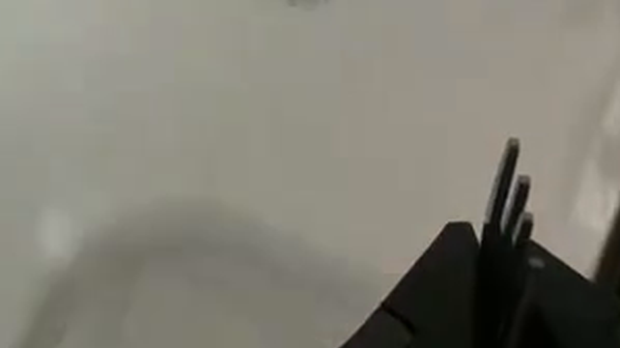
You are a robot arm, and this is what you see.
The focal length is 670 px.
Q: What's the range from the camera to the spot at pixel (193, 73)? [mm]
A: 312 mm
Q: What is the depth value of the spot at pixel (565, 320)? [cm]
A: 7.0 cm
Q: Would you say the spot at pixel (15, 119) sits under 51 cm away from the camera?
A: yes
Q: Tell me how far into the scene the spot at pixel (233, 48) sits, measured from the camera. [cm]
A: 32.0 cm
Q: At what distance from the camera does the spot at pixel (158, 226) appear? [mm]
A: 307 mm
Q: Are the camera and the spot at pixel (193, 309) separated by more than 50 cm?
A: no
